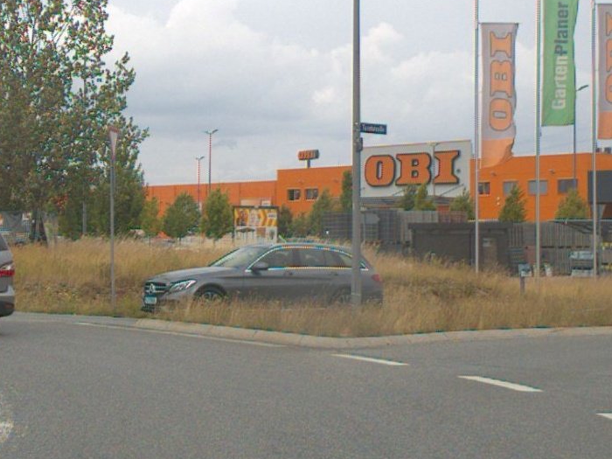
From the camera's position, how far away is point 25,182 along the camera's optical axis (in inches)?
1741

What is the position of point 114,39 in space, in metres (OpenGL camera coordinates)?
(-6.04, 5.73, -44.22)

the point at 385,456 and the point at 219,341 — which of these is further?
the point at 219,341

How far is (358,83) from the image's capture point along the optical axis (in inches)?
896

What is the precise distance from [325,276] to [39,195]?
70.6 feet

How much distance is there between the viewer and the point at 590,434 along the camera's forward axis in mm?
10730

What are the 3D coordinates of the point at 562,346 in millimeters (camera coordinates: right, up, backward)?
(3771, -1637, -21329)

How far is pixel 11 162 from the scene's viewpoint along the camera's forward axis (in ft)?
142

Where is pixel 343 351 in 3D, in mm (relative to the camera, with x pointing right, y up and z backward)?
(467, -1492, -18367)

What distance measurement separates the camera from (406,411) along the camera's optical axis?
11.7 meters

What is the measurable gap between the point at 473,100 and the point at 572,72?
4.10 meters

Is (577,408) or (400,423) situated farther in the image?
(577,408)

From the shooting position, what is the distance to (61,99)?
4680cm

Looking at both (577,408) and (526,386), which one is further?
(526,386)

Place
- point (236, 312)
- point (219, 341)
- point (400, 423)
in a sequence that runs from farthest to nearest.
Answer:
point (236, 312), point (219, 341), point (400, 423)

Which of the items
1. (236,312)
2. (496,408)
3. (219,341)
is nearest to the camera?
(496,408)

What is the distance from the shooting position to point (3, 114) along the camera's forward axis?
42768 mm

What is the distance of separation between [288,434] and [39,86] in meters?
35.2

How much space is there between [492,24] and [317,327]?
25768 mm

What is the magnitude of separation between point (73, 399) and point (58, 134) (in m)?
31.8

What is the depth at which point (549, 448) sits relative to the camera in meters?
10.0

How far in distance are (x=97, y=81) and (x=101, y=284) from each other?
1403cm

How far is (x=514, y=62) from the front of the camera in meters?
44.7
